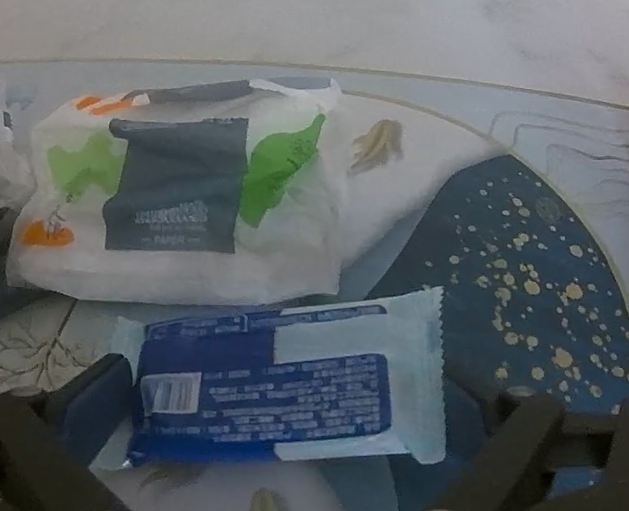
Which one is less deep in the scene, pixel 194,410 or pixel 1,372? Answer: pixel 194,410
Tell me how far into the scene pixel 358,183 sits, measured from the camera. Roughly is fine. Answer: 0.22 metres
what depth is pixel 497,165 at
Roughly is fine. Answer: 0.23 metres
